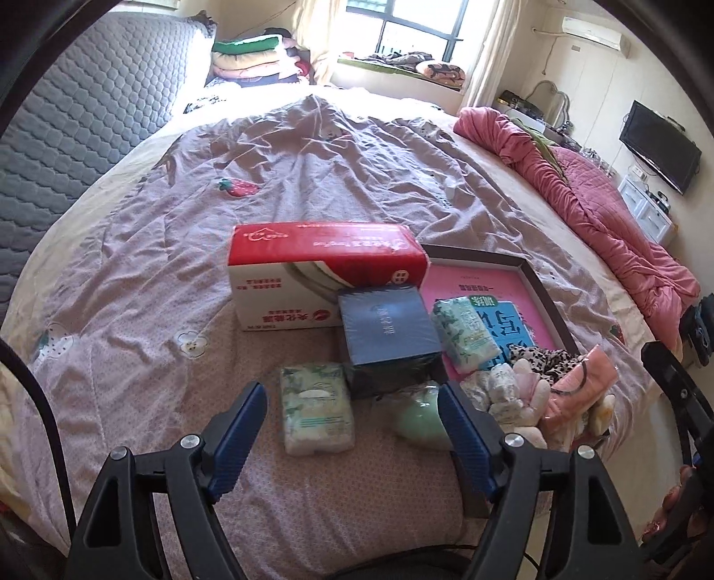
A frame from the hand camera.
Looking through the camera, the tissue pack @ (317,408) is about 200 mm away.
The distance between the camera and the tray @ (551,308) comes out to 325 mm.
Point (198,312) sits 252 mm from the camera.
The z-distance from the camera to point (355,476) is 194 mm.
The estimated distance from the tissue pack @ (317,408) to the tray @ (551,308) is 349 mm.
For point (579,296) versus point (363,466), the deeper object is point (579,296).
